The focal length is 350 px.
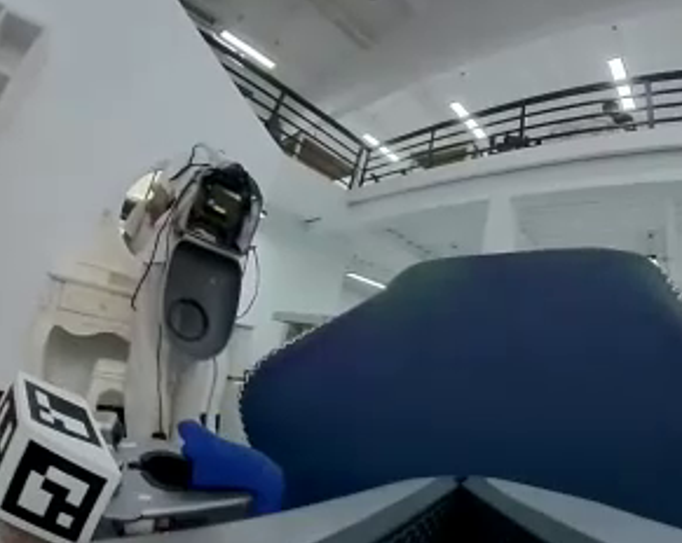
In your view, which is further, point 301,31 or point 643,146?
point 301,31

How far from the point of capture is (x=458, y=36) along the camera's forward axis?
179.99 inches

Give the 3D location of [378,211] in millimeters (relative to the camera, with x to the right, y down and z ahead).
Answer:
(458, -768, 4570)

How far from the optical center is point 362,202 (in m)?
4.901

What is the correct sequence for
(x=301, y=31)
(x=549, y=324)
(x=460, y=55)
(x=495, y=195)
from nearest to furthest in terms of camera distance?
(x=549, y=324) < (x=495, y=195) < (x=460, y=55) < (x=301, y=31)

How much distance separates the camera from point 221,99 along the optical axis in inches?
102.16

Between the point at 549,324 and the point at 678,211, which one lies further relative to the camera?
the point at 678,211

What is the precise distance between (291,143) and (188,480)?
209.55 inches

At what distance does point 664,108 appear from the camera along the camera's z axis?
227.6 cm

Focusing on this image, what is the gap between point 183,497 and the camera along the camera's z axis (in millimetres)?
247

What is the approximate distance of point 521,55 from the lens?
15.967 feet

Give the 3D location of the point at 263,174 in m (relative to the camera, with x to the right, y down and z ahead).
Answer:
(-0.608, -0.742, 2.841)

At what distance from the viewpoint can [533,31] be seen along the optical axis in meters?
3.636

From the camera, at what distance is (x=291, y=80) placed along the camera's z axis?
25.308 ft

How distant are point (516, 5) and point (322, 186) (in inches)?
142.65

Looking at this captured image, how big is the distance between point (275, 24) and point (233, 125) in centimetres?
507.3

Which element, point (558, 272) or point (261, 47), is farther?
point (261, 47)

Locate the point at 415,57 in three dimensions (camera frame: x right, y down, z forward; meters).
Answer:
(0.977, -3.413, 5.195)

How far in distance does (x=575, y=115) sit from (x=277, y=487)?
13.329 feet

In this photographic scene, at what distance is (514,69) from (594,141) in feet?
11.931

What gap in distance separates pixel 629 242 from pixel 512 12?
11.453ft

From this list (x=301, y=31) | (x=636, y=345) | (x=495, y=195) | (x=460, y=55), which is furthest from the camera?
(x=301, y=31)

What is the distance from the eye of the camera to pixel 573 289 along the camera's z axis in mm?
210
